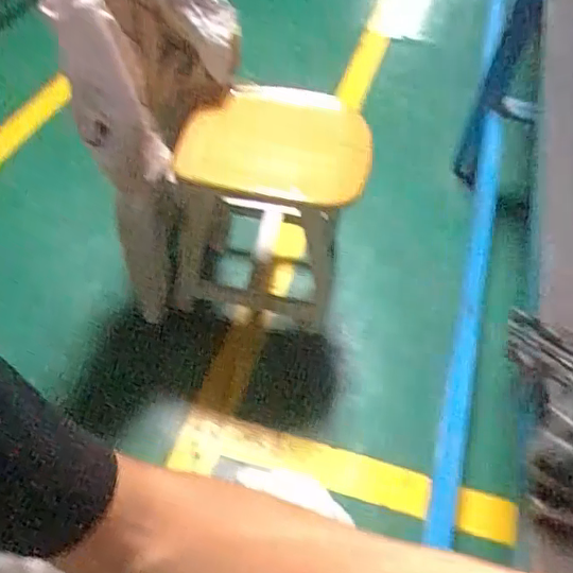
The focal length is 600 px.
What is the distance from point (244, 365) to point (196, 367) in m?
0.124

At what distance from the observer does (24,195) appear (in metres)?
1.467

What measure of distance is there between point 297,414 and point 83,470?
1111 millimetres

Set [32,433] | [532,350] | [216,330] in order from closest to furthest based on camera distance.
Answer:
[32,433], [532,350], [216,330]

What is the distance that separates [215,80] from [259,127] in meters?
0.162

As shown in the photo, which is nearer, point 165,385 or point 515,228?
point 515,228

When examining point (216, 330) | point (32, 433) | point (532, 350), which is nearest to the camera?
point (32, 433)

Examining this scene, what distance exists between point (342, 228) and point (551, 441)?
1079mm

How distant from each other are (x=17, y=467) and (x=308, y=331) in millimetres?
991

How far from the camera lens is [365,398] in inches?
54.11

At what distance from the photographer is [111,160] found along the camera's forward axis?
110.6 centimetres

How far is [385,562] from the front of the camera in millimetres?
347

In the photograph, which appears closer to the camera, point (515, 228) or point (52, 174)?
point (515, 228)

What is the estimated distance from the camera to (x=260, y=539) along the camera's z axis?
0.350m

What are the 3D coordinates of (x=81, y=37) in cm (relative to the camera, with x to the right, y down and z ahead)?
(-33.8, -41.0, 98.5)

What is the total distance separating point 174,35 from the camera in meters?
1.170

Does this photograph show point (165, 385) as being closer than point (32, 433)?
No

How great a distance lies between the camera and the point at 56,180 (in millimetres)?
1438

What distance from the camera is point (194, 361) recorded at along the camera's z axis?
1.432m

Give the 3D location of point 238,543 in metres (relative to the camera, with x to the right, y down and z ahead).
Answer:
(-0.028, 0.149, 0.347)

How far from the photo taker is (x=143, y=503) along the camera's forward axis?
350 millimetres

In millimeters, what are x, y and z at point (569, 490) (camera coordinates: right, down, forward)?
(214, 154, 451)

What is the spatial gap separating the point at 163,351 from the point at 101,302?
0.616 ft
